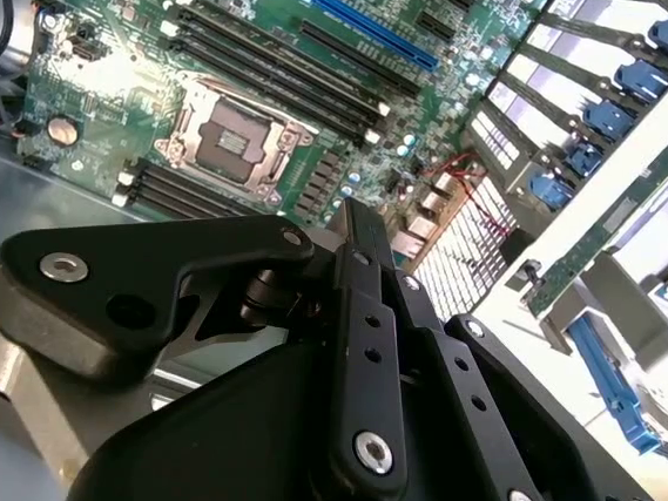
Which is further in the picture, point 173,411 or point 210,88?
point 210,88

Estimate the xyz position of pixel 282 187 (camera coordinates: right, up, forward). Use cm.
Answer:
(-4.0, 4.9, 35.9)

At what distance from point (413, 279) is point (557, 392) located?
469 millimetres

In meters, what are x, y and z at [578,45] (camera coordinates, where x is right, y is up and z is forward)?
(0.129, 0.109, 0.240)

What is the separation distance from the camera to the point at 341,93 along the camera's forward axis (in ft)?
1.04

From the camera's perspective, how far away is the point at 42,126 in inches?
13.31

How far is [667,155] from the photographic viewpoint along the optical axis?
297 millimetres

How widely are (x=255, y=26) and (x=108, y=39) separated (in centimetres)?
9.9

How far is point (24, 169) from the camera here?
0.35 metres

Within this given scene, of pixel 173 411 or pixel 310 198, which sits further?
pixel 310 198

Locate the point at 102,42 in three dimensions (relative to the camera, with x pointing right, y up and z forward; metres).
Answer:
(-0.155, 0.139, 0.307)

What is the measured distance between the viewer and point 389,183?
0.35m

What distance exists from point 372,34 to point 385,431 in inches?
11.31

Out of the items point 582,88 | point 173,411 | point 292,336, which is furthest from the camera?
point 582,88

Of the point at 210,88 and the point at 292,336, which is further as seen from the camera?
the point at 210,88

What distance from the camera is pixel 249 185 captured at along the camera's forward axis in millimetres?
355

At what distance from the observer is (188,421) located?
0.06m

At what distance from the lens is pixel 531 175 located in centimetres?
23.6

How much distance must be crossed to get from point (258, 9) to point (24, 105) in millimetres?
186

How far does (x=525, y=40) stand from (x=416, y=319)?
0.875 feet

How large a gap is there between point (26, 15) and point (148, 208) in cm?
14.9

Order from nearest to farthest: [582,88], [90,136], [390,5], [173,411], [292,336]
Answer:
[173,411] → [292,336] → [582,88] → [390,5] → [90,136]

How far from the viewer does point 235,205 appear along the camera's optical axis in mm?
366
